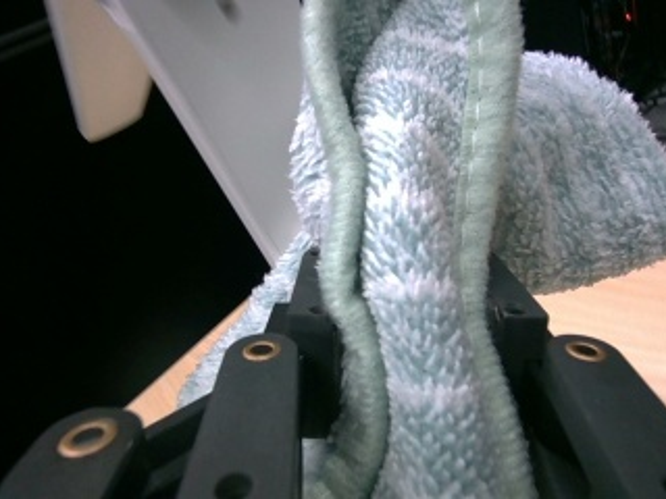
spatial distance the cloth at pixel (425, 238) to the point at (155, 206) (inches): 45.7
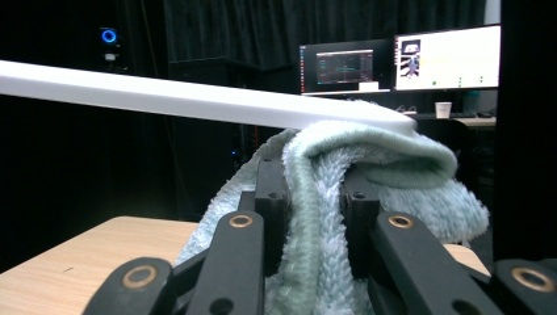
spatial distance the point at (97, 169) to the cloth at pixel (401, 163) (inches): 66.0
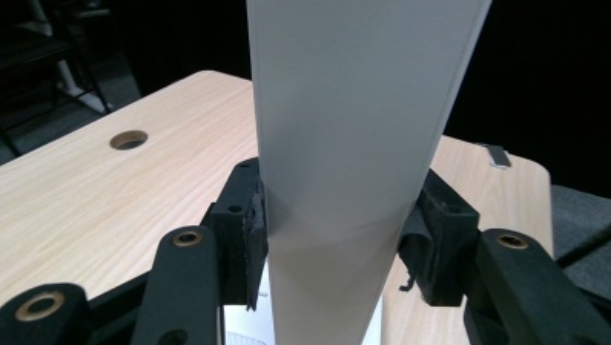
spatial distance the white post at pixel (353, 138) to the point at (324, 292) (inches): 2.4
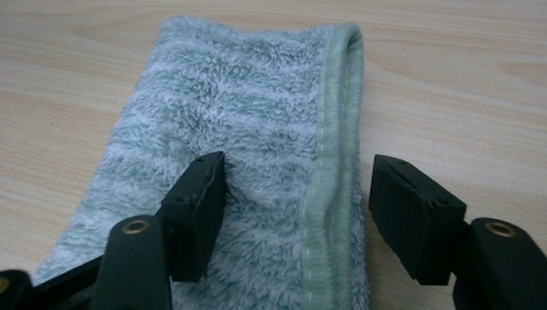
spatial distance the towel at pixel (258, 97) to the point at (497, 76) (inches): 4.4
